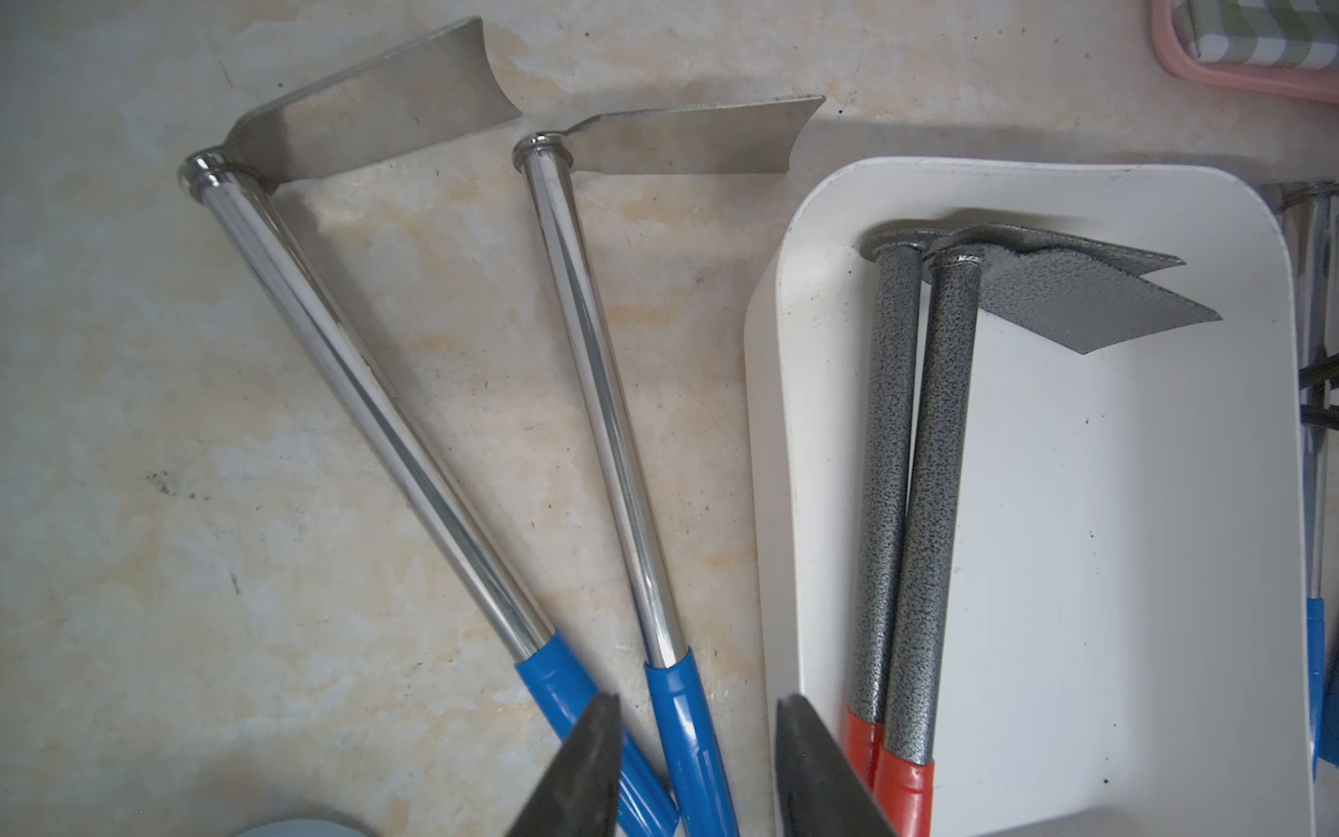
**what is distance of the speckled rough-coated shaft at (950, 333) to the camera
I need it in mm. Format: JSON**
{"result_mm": 229}

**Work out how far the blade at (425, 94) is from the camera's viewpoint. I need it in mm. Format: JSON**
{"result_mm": 201}

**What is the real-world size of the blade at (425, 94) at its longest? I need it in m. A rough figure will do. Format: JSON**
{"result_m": 0.11}

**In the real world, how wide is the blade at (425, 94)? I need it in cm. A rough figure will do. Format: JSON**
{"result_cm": 4}

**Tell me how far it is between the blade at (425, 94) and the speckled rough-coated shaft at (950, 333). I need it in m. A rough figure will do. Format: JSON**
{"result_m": 0.26}

